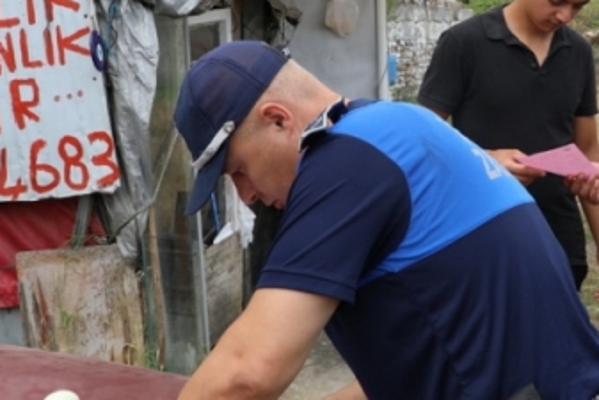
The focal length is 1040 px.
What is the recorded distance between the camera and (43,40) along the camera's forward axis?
445 centimetres

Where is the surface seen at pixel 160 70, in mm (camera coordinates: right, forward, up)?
(-604, 4720, 577)

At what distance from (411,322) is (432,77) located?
2.20 metres

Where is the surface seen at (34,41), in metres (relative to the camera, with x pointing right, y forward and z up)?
(-1.07, 4.46, 0.66)

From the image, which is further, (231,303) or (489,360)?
(231,303)

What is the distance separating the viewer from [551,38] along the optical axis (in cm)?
378

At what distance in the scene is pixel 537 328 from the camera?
5.64 ft

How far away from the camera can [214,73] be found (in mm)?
1763

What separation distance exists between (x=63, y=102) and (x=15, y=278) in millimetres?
808

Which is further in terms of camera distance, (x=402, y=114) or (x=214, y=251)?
(x=214, y=251)

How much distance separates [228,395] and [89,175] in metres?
3.04

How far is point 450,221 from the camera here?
1.68m

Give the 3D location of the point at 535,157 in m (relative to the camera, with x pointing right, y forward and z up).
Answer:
(0.74, 3.21, 0.13)

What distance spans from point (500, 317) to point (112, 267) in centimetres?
319

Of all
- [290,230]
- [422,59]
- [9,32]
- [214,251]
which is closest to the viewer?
[290,230]

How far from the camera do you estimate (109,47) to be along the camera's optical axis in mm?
4528

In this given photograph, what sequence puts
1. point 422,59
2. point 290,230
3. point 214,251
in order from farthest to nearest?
point 422,59, point 214,251, point 290,230

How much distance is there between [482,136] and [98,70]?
168 centimetres

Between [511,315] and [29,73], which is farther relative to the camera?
[29,73]

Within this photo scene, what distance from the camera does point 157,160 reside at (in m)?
4.73

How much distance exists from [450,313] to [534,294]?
15 cm

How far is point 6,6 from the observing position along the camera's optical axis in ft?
14.5

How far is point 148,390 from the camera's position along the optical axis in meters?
2.32
